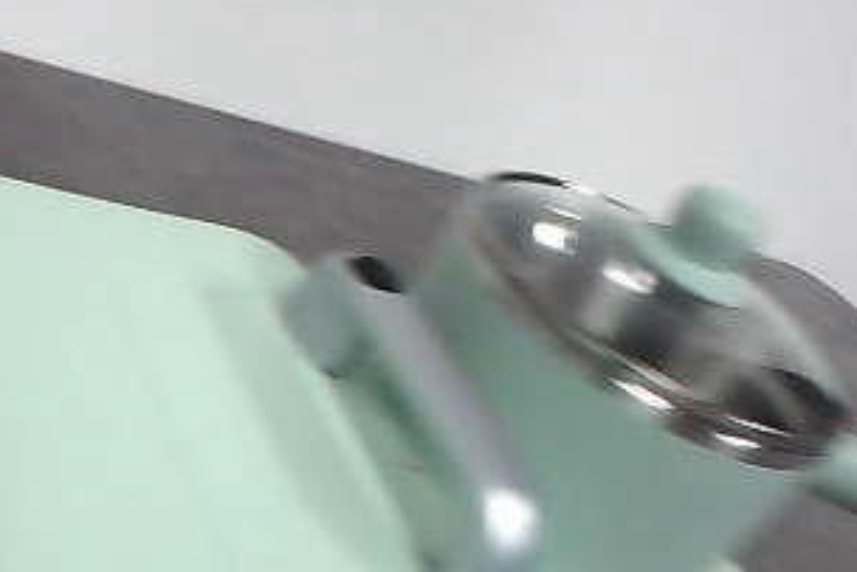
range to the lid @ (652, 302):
44.1 centimetres.
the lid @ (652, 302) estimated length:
14.7 centimetres.
